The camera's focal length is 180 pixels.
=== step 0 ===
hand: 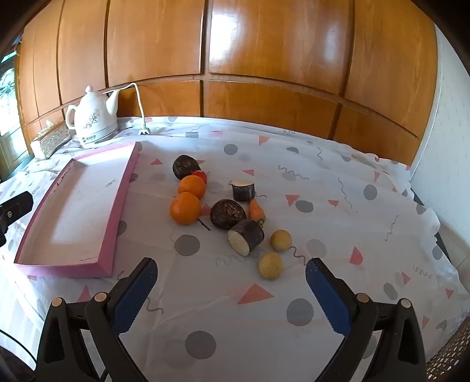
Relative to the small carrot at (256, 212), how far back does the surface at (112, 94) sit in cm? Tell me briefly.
I'd say 14.8 cm.
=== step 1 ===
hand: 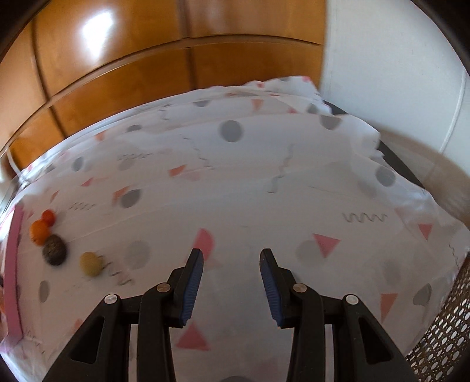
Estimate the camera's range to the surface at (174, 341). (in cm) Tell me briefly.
It's roughly 10.4 cm from the lens.
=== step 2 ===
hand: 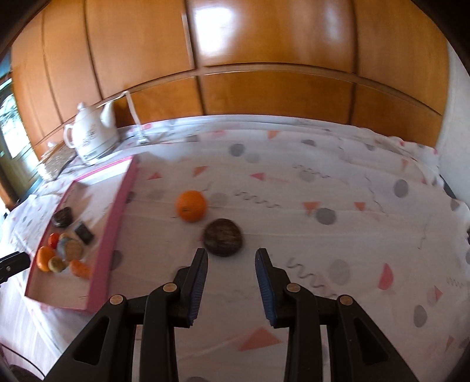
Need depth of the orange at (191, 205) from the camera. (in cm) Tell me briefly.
Close to 20.7 cm.
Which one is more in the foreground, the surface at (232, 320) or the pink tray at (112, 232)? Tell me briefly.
I'd say the surface at (232, 320).
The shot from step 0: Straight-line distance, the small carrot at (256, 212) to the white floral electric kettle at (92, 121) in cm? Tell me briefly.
That's roughly 52.2 cm.
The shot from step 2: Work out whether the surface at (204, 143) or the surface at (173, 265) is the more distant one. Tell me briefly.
I'd go with the surface at (204, 143).
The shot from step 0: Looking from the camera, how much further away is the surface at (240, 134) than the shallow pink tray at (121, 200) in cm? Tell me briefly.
Close to 15.5 cm.
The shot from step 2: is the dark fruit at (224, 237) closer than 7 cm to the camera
No
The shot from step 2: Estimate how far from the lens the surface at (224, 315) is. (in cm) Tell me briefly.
14.1 cm, roughly.
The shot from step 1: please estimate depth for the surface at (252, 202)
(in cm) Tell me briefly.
18.6 cm from the camera.
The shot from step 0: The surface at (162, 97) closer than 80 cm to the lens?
Yes
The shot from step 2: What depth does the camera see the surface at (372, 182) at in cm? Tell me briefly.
The surface at (372, 182) sits about 22.4 cm away.
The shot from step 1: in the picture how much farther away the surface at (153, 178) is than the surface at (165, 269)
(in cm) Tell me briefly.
Estimated 7.5 cm.
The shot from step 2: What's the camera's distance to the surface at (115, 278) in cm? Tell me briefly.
16.8 cm or so.
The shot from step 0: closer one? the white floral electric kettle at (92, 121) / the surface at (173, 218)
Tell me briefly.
Pretty sure it's the surface at (173, 218).
